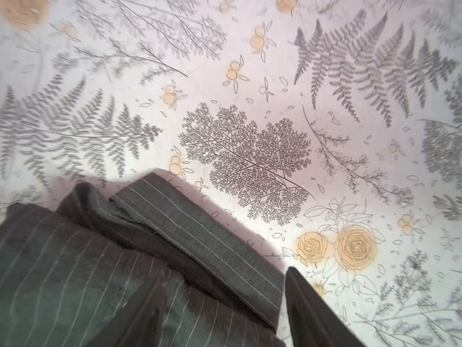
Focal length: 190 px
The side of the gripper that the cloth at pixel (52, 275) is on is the left.
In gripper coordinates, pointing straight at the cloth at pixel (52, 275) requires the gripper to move down.
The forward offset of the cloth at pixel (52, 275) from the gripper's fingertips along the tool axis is 3 cm.
